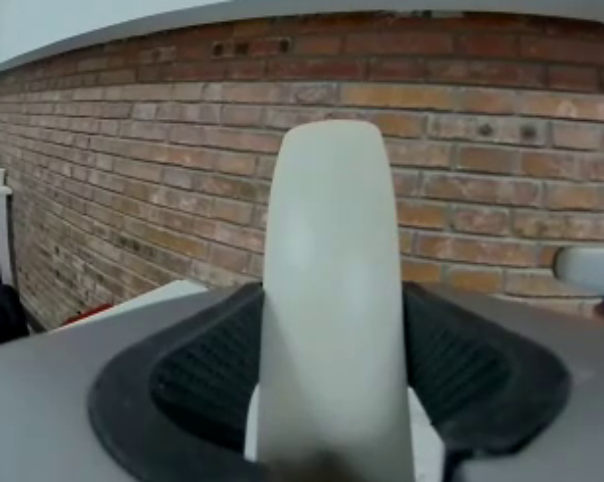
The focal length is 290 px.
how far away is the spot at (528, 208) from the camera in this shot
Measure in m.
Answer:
0.483 meters.
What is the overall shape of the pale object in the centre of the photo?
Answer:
long with a rounded top
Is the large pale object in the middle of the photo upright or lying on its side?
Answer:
upright
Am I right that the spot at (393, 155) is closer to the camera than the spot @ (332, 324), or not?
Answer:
No.
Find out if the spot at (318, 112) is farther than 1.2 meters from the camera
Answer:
No.
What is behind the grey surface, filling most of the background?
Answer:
a brick wall
